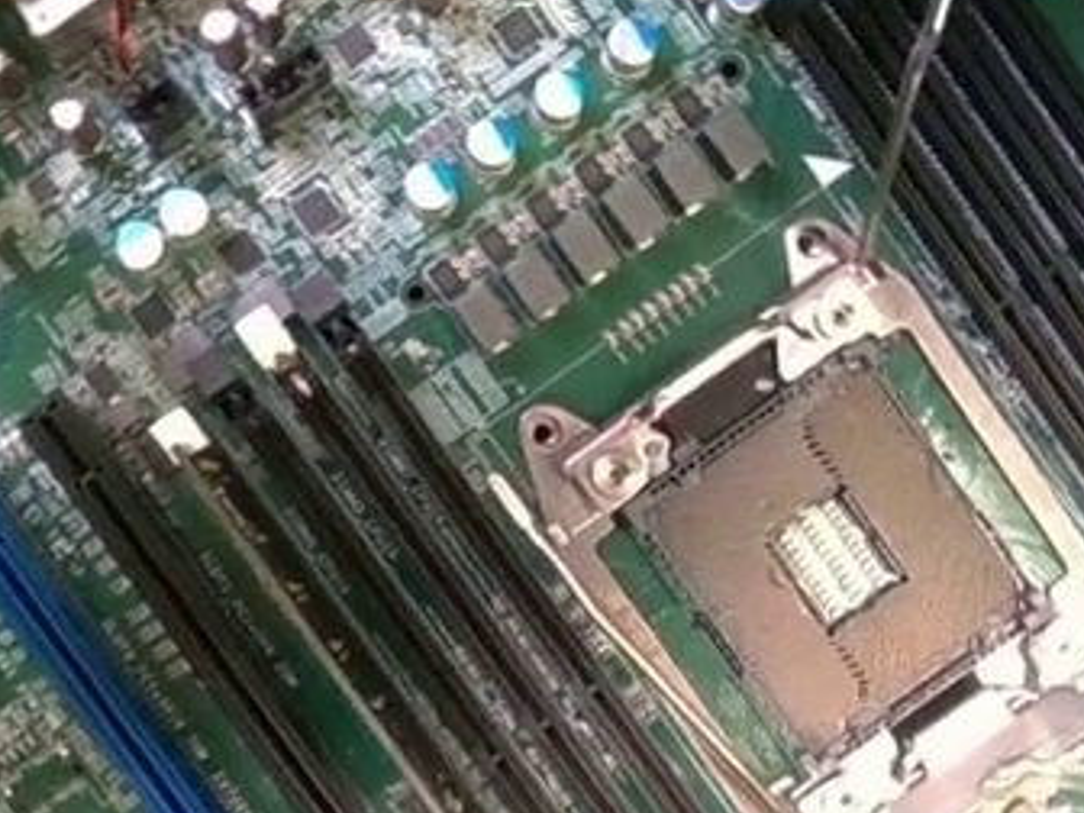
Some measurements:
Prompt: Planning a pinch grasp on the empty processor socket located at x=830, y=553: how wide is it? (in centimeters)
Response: 4.9 cm.

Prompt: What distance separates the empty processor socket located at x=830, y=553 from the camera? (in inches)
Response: 8.7 in.

